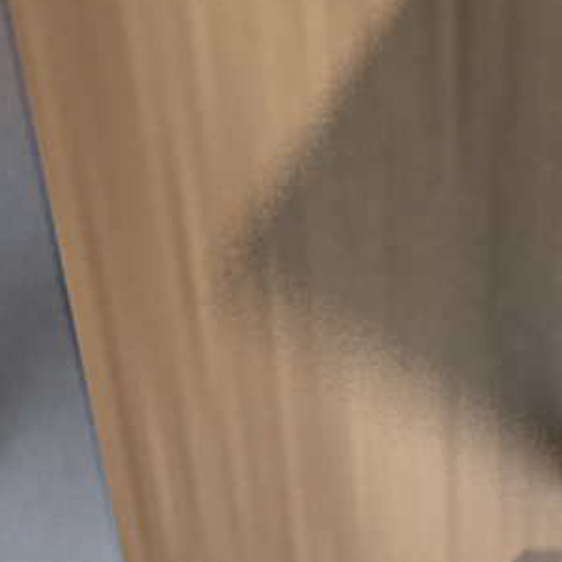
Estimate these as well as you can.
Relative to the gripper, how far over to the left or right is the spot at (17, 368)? Left by 2.8 cm
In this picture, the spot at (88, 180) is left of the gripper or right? Left
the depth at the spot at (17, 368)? 9.1 cm
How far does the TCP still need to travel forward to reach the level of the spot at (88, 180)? 0.6 cm
